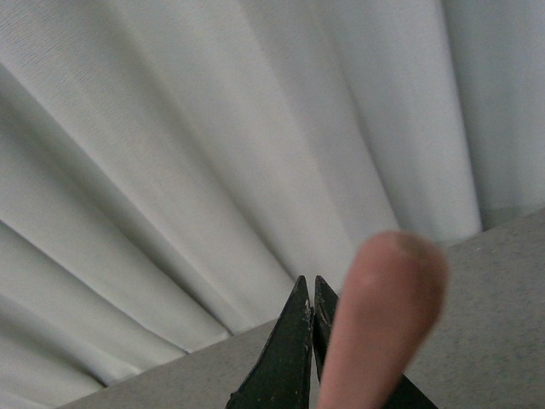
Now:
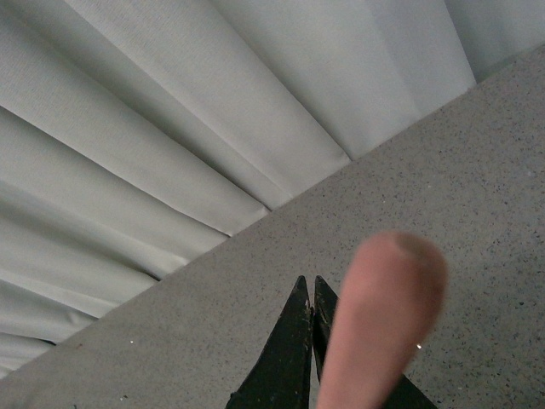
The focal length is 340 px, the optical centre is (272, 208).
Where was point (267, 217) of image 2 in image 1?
[227, 341]
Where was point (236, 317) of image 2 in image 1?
out of view
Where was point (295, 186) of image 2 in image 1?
[257, 318]
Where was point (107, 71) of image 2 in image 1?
[117, 211]
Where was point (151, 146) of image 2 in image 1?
[138, 274]
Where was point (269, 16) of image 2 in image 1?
[260, 196]
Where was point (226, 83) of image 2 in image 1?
[217, 240]
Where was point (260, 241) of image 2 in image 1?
[217, 365]
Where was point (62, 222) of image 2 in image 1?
[23, 321]
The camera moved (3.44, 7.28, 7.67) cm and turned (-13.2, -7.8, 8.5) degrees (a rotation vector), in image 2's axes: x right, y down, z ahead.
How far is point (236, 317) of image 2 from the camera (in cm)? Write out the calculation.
Match in image 1: out of view, so can't triangulate
Estimated depth ≈ 44.8 cm
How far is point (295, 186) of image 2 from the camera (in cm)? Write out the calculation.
Match in image 1: (257, 318)
Lens distortion: small
Corrected for the turn = (257, 318) rotated by (13.2, 7.8, -8.5) degrees = (313, 234)
Disparity in y = 234 − 186 = 48 px
Pixels from centre = 234 − 208 = 26 px
Depth = (focal length × move down − pixels from centre × move ahead) / disparity = (340 × 7.28 − 26 × 7.67) / 48 = (2475.2 − 199.42) / 48 = 2275.78 / 48 = 47.4 cm
